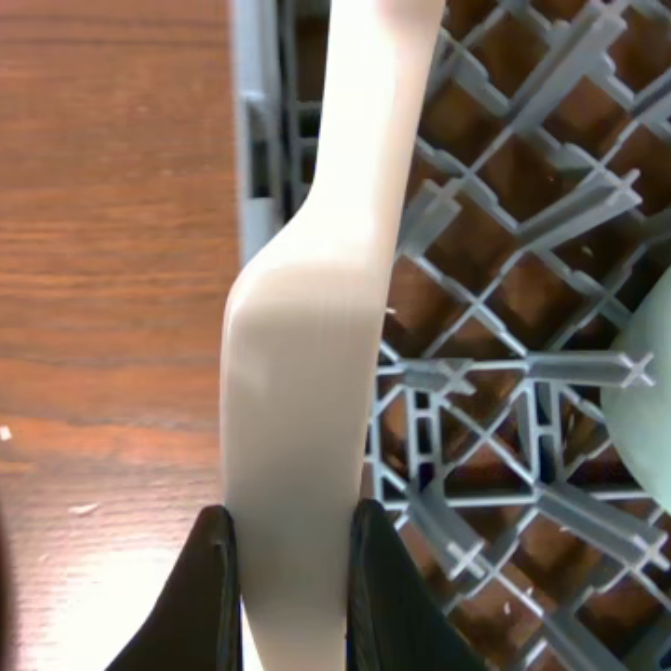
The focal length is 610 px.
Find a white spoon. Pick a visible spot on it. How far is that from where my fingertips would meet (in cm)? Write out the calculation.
Where the fingertips would meet: at (298, 554), depth ≈ 9.5 cm
White spoon: at (302, 319), depth ≈ 8.6 cm
Forward = object depth − fingertip depth = 8.6 − 9.5 = -0.9 cm
Right of the fingertips ≈ 0.1 cm
Down from the fingertips ≈ -3.7 cm
Distance = √(forward² + right² + down²) = √((-0.9)² + 0.1² + (-3.7)²) = 3.8 cm
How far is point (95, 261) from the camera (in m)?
0.275
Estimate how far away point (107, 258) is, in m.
0.275
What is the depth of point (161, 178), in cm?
27.6
